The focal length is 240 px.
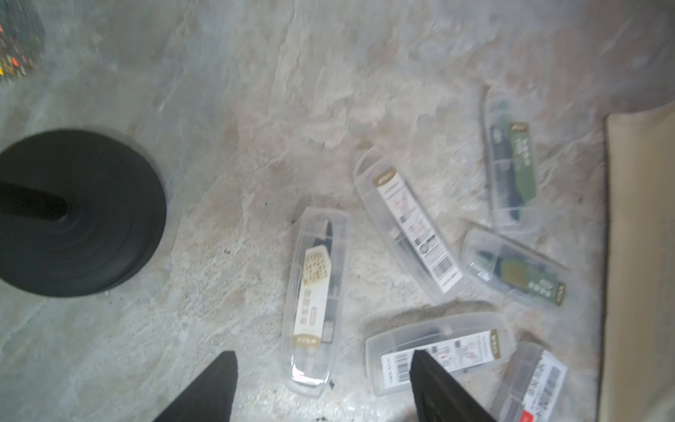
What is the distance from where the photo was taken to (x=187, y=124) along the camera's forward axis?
192 millimetres

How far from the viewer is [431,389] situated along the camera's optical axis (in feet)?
0.249

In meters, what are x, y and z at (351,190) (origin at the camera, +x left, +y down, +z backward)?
(-0.012, -0.017, -0.217)

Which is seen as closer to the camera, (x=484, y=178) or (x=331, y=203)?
(x=331, y=203)

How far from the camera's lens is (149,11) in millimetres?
196

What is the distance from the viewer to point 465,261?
0.763 ft

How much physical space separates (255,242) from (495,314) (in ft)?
0.754

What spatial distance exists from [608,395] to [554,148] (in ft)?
0.763

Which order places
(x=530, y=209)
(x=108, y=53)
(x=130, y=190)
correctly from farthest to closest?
(x=530, y=209)
(x=108, y=53)
(x=130, y=190)

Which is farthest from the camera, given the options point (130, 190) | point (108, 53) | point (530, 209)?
point (530, 209)

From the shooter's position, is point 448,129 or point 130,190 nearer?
point 130,190

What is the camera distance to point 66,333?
15.9 cm

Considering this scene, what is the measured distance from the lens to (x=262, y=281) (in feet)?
0.626

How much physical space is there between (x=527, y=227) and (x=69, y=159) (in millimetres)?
386

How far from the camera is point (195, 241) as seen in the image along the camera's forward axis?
18.4cm

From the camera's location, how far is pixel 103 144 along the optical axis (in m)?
0.167

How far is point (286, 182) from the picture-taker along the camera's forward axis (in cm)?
20.5

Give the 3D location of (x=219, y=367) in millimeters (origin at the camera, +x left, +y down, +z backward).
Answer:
(40, 49, -77)

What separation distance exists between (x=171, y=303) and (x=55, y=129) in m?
0.148

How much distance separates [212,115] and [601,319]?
0.420 m

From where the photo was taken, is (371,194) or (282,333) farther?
(371,194)

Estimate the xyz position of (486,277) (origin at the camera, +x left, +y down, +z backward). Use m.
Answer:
(-0.140, 0.060, -0.232)

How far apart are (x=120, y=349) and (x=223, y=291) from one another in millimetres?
79
